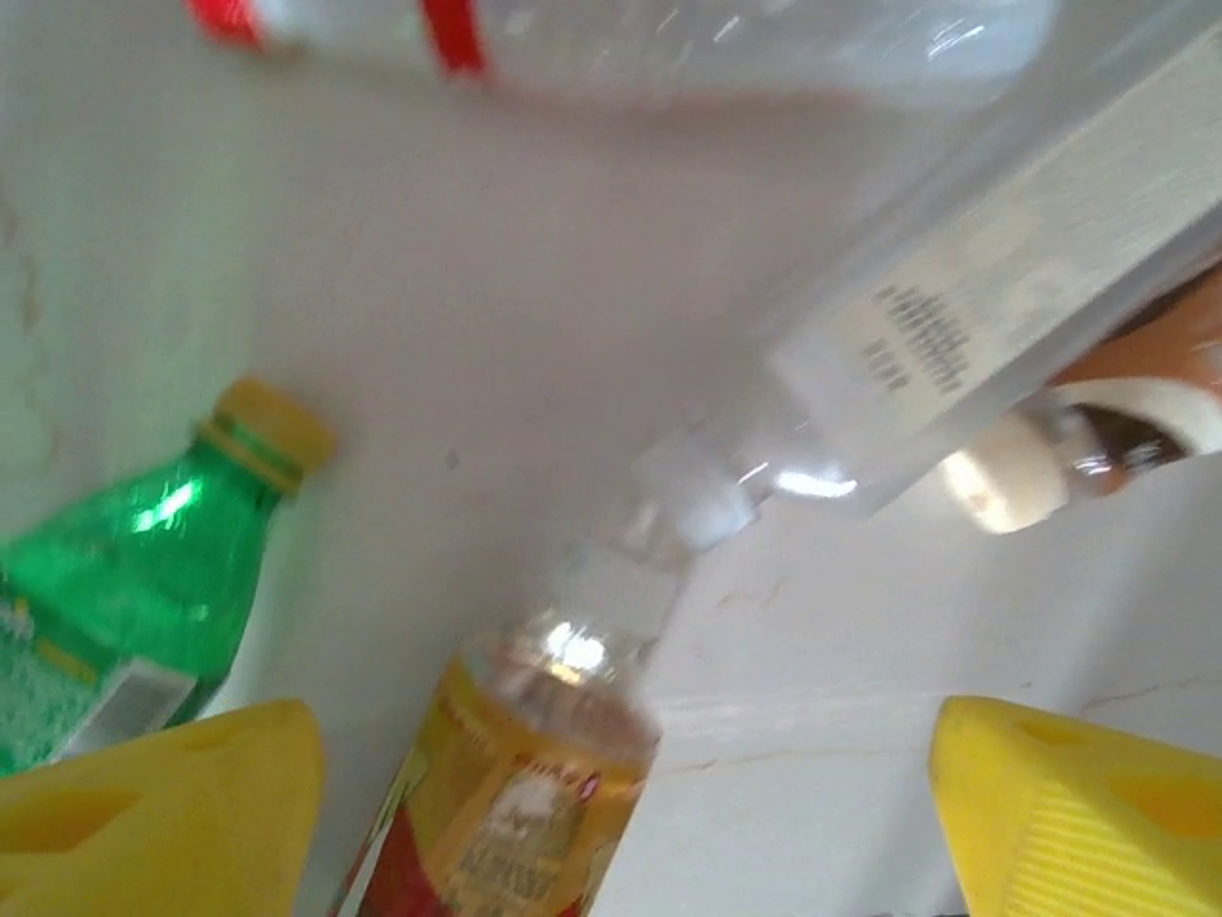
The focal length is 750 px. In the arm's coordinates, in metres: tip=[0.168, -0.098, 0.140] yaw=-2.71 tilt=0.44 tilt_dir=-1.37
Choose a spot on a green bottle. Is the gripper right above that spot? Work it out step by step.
Green bottle: at (128, 591)
Where the gripper would land: (583, 593)
Offset right in the image: about -0.100 m
Offset up in the image: about 0.006 m
Image right, in the arm's axes = (cos(yaw), sin(yaw)) = (cos(-2.71), sin(-2.71)) = (-0.908, -0.418)
Image up, in the arm's axes = (-sin(yaw), cos(yaw)) = (0.418, -0.908)
Move = offset right * image right + offset up * image up = -0.100 * (-0.908, -0.418) + 0.006 * (0.418, -0.908) = (0.093, 0.036) m
Goal = tip + move = (0.168, -0.098) + (0.093, 0.036) = (0.261, -0.062) m
Length of the move = sqrt(0.093^2 + 0.036^2) = 0.100 m
Lined up (within 0.02 m)? 0.100 >= 0.02, so no
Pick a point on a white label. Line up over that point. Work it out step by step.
White label: at (1131, 180)
Where the gripper would land: (583, 593)
Offset right in the image: about 0.124 m
Offset up in the image: about 0.094 m
Image right, in the arm's axes = (cos(yaw), sin(yaw)) = (cos(-2.71), sin(-2.71)) = (-0.908, -0.418)
Image up, in the arm's axes = (-sin(yaw), cos(yaw)) = (0.418, -0.908)
Move = offset right * image right + offset up * image up = 0.124 * (-0.908, -0.418) + 0.094 * (0.418, -0.908) = (-0.073, -0.137) m
Goal = tip + move = (0.168, -0.098) + (-0.073, -0.137) = (0.095, -0.235) m
Length of the move = sqrt((-0.073)^2 + (-0.137)^2) = 0.155 m
Lined up to begin with (within 0.02 m)? 0.155 >= 0.02, so no
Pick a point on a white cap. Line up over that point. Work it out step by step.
White cap: at (1007, 478)
Where the gripper would land: (583, 593)
Offset right in the image: about 0.113 m
Offset up in the image: about 0.026 m
Image right, in the arm's axes = (cos(yaw), sin(yaw)) = (cos(-2.71), sin(-2.71)) = (-0.908, -0.418)
Image up, in the arm's axes = (-sin(yaw), cos(yaw)) = (0.418, -0.908)
Move = offset right * image right + offset up * image up = 0.113 * (-0.908, -0.418) + 0.026 * (0.418, -0.908) = (-0.092, -0.071) m
Goal = tip + move = (0.168, -0.098) + (-0.092, -0.071) = (0.076, -0.169) m
Length of the move = sqrt((-0.092)^2 + (-0.071)^2) = 0.116 m
Lined up to begin with (within 0.02 m)? 0.116 >= 0.02, so no
